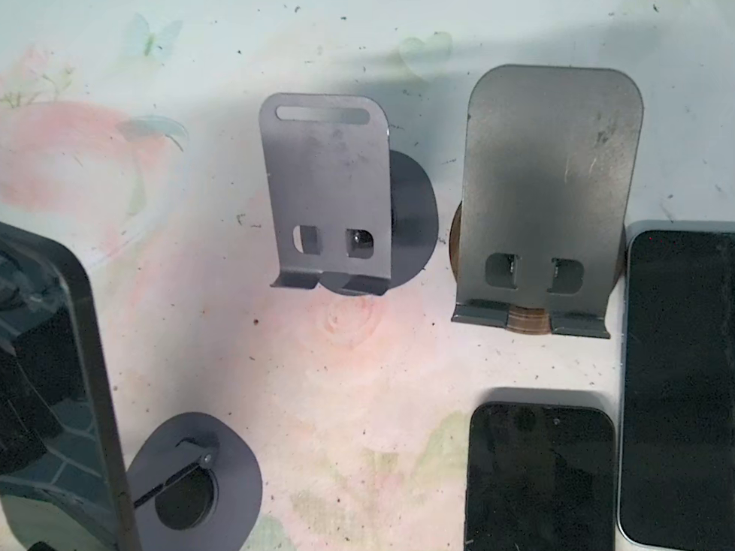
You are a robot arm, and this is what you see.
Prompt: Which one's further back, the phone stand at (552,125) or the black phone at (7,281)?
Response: Looks like the phone stand.

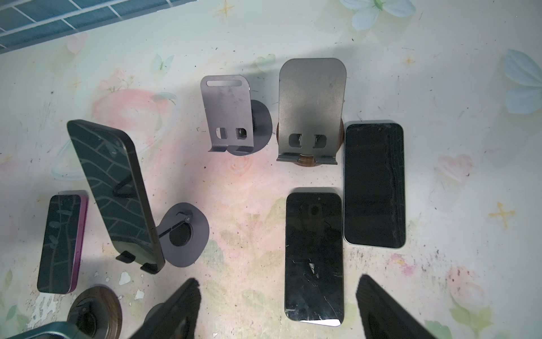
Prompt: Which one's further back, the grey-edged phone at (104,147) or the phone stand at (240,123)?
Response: Looks like the phone stand.

